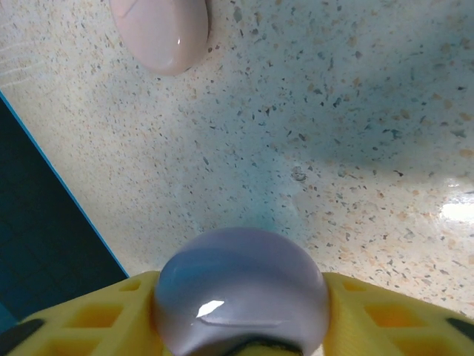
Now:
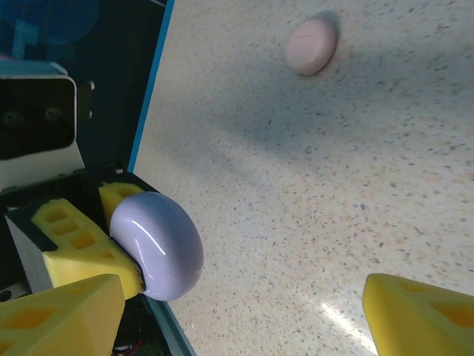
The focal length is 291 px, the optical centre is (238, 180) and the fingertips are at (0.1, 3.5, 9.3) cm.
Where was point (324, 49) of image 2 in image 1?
[185, 6]
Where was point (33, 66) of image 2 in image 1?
out of view
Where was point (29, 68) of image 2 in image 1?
out of view
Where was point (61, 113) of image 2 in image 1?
out of view
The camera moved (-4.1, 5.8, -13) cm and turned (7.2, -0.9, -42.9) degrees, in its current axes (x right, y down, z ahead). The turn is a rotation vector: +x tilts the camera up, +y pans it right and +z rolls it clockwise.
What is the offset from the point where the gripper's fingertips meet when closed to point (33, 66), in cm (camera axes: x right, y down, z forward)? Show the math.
In image 1: out of view, so can't triangulate
Depth by eye ≈ 14.8 cm
Right of the camera = (x − centre x) × depth / focal length = (33 − 238) × 14.8 / 291 = -10.4 cm
Down from the camera = (y − centre y) × depth / focal length = (66 − 180) × 14.8 / 291 = -5.8 cm
Offset = (right, down, depth) − fingertips = (-10.4, -5.8, 14.8) − (0.1, 3.5, 9.3) = (-10.5, -9.3, 5.5) cm
Between the fingers? no
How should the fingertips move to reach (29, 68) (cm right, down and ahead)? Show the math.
In image 1: out of view, so can't triangulate
Depth by eye ≈ 14.4 cm
Right of the camera ≈ -10.5 cm
Down from the camera ≈ -5.6 cm
Offset = (right, down, depth) − fingertips = (-10.5, -5.6, 14.4) − (0.1, 3.5, 9.3) = (-10.6, -9.1, 5.1) cm
Between the fingers? no
